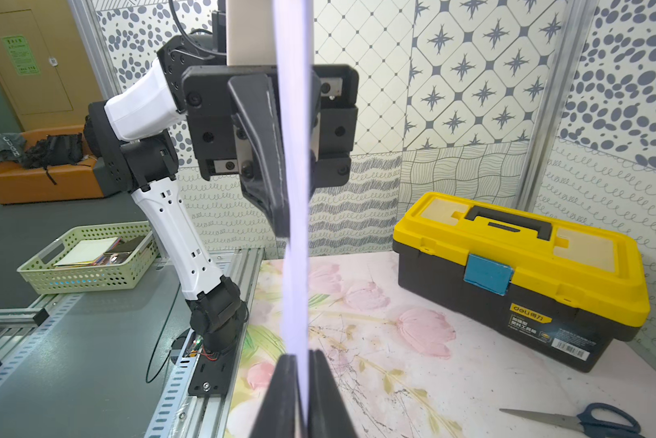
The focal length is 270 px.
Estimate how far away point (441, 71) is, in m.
0.62
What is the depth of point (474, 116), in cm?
66.0
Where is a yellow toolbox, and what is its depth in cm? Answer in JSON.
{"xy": [546, 278], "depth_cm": 42.4}
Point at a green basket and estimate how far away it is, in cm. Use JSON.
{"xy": [48, 279], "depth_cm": 71.5}
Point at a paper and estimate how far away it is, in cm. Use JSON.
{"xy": [84, 254], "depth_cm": 80.7}
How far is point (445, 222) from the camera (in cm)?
54.4
